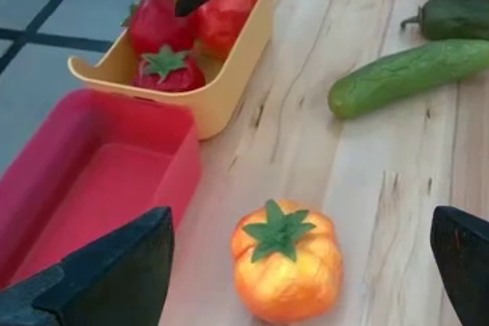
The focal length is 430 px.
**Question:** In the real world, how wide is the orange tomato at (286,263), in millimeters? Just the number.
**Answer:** 69

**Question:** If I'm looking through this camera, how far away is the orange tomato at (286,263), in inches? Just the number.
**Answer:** 10.3

